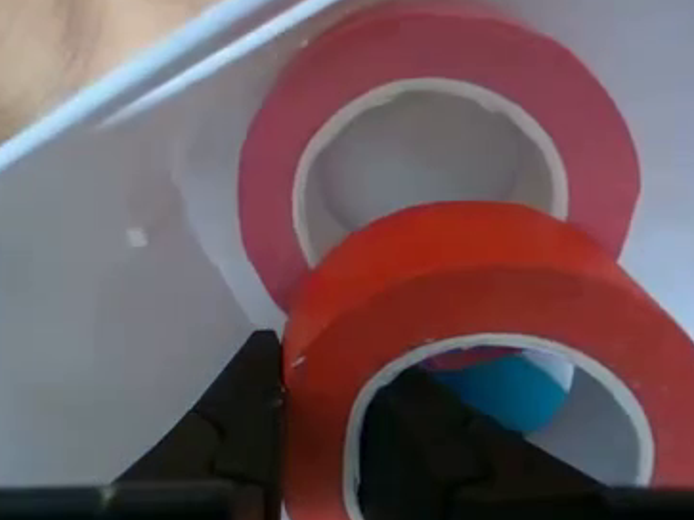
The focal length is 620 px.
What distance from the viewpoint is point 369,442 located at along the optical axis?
0.288ft

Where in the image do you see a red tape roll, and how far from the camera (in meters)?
[505, 364], 0.106 meters

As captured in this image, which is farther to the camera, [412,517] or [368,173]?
[368,173]

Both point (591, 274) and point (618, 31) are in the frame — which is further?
point (618, 31)

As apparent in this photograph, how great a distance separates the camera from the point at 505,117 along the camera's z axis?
11.4 cm

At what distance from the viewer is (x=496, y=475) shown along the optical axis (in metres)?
0.064

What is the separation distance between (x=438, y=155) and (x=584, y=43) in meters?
0.033

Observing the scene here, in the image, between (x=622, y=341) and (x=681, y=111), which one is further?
(x=681, y=111)

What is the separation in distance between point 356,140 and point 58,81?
2.97 inches

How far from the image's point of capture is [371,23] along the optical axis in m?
0.097

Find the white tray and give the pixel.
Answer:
(18,306)

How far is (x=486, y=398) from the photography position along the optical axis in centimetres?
10.7

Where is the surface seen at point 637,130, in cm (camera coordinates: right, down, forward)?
(5.4, -2.5, 12.6)

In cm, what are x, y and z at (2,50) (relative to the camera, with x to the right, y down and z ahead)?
(-8.2, -5.0, 13.5)

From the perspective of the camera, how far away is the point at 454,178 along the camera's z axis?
0.395ft

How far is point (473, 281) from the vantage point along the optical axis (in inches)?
3.28

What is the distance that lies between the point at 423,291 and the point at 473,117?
4.6 cm

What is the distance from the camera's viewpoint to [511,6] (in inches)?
4.50
